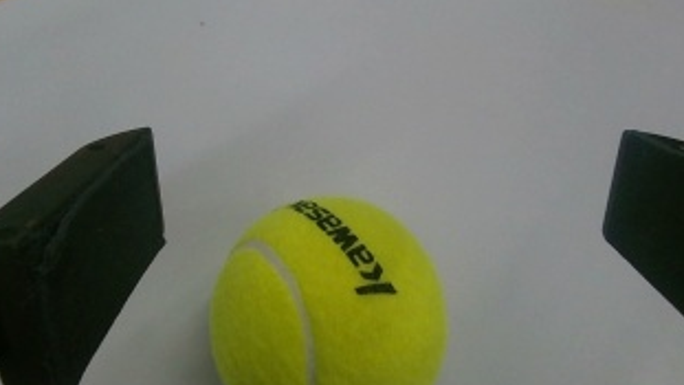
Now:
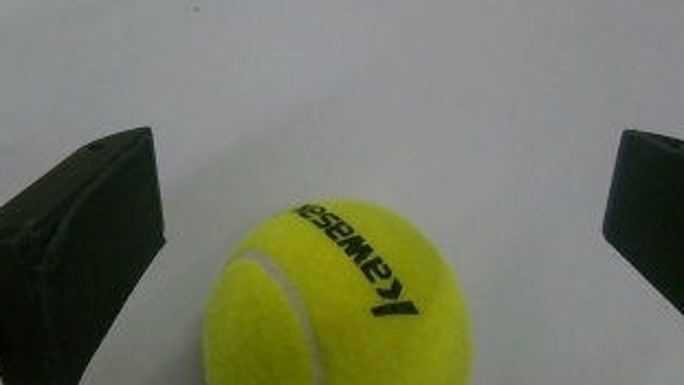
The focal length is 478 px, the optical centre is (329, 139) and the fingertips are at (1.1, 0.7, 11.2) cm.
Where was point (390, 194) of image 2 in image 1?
[380, 194]
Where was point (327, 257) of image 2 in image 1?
[318, 245]
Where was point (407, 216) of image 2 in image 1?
[396, 214]
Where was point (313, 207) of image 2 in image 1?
[306, 203]
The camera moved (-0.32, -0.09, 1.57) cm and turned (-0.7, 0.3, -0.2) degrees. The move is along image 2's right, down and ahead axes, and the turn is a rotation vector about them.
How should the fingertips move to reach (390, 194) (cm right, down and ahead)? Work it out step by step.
Match in image 1: (380, 194)
Lens distortion: small
Without the rotation = (380, 194) rotated by (0.7, -0.3, 0.2) degrees = (377, 188)
Shift in x = 377 - 390 = -13 px
Pixels from centre = 377 - 329 = 48 px
Depth = (focal length * move right - pixels from centre * move ahead) / shift = (478 * (-0.32) - 48 * 1.57) / (-13) = (-152.96 - 75.36) / (-13) = -228.32 / (-13) = 17.6 cm
Right of the camera = (x - centre x) * depth / focal length = (390 - 329) * 17.6 / 478 = 2.2 cm
Down from the camera = (y - centre y) * depth / focal length = (194 - 139) * 17.6 / 478 = 2.0 cm
From the fingertips = (right, down, depth) - fingertips = (2.2, 2.0, 17.6) - (1.1, 0.7, 11.2) = (1.1, 1.3, 6.4) cm
If I closed now, would that point be between the fingertips? no
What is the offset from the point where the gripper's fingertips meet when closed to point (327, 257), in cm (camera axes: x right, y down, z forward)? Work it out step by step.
Match in image 1: (318, 245)
Lens distortion: small
Without the rotation = (318, 245) rotated by (0.7, -0.3, 0.2) degrees = (315, 239)
Shift in y = 239 - 257 = -18 px
Pixels from centre = 239 - 139 = 100 px
Depth = (focal length * move down - pixels from centre * move ahead) / shift = (478 * (-0.09) - 100 * 1.57) / (-18) = (-43.02 - 157) / (-18) = -200.02 / (-18) = 11.1 cm
Right of the camera = (x - centre x) * depth / focal length = (327 - 329) * 11.1 / 478 = 0.0 cm
Down from the camera = (y - centre y) * depth / focal length = (257 - 139) * 11.1 / 478 = 2.7 cm
From the fingertips = (right, down, depth) - fingertips = (0.0, 2.7, 11.1) - (1.1, 0.7, 11.2) = (-1.1, 2.0, -0.1) cm
If I closed now, would that point be between the fingertips? no
